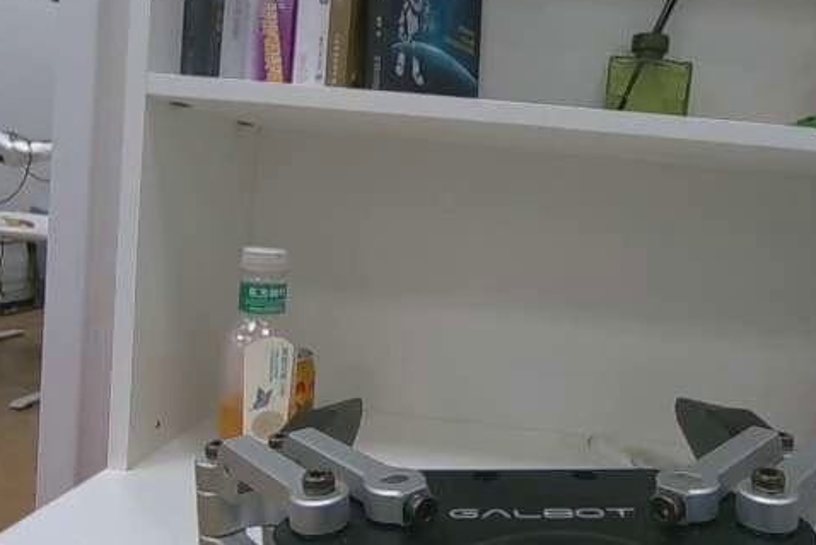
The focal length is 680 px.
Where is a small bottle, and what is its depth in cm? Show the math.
Pixel: (663, 84)
Opposite edges: (607, 68), (691, 76)
Size in the image = sqrt((691 - 607)**2 + (76 - 68)**2) = 84 px
True size ~ 8.7 cm
Distance = focal length * true size / size in the image = 680 * 8.7 / 84 = 70.4 cm
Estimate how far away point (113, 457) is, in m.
0.564
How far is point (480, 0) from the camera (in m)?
0.742
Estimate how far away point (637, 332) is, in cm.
77.4
